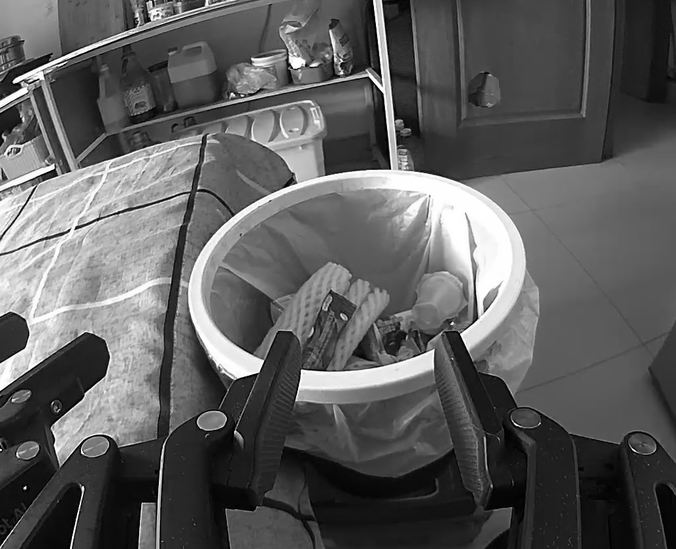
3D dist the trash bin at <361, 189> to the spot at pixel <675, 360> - 25.8 inches
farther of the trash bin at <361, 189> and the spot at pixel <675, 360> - The spot at pixel <675, 360>
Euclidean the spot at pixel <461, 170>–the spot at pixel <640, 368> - 35.1 inches
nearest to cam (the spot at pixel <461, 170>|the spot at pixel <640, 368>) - The spot at pixel <640, 368>
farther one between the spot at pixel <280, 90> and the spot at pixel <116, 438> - The spot at pixel <280, 90>
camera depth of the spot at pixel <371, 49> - 47.7 inches
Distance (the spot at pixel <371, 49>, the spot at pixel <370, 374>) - 51.2 inches
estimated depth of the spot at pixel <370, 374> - 7.7 inches
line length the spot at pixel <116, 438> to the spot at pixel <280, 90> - 48.8 inches
